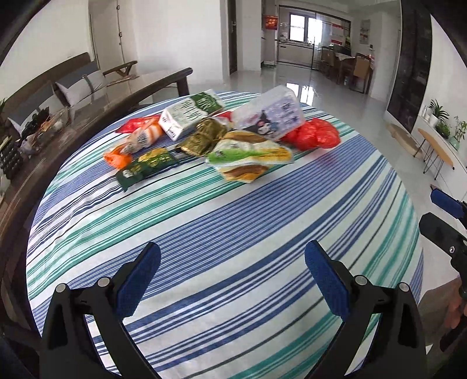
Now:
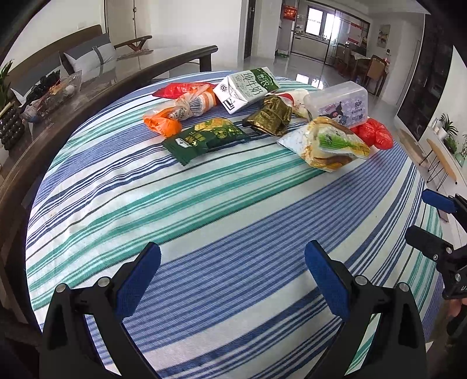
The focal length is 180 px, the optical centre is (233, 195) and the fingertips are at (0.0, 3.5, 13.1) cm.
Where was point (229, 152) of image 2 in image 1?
[161, 177]
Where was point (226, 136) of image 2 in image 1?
[156, 165]
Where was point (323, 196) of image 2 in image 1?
[236, 206]
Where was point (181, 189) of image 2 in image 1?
[122, 210]
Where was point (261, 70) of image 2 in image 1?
[203, 94]
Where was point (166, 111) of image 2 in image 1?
[118, 148]
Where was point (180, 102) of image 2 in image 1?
[130, 138]
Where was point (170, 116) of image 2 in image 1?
[120, 152]
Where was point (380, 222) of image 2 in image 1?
[309, 226]
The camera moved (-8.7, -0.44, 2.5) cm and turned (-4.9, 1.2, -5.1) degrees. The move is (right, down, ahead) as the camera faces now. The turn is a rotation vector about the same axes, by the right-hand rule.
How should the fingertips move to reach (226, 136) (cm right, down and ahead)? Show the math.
In image 1: (156, 165)
Lens distortion: too large to triangulate
Depth ≈ 17.7 cm
Right of the camera ≈ -0.7 cm
Down from the camera ≈ -6.0 cm
From the fingertips = (right, down, depth) - fingertips = (-0.7, -6.0, 17.7) - (0.0, 3.5, 13.1) = (-0.7, -9.5, 4.6) cm
Between the fingers? no
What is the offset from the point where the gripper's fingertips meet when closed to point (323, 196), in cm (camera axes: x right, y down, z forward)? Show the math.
In image 1: (236, 206)
Lens distortion: too large to triangulate
Depth ≈ 15.5 cm
Right of the camera ≈ 8.6 cm
Down from the camera ≈ 0.0 cm
From the fingertips = (right, down, depth) - fingertips = (8.6, 0.0, 15.5) - (0.0, 3.5, 13.1) = (8.6, -3.5, 2.4) cm
Between the fingers? no
